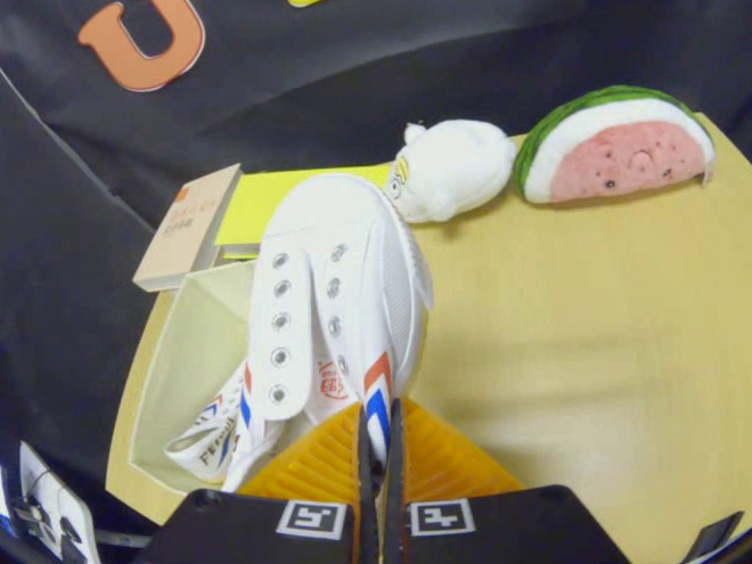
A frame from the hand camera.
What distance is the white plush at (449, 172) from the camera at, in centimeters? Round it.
45
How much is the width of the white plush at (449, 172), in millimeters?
167
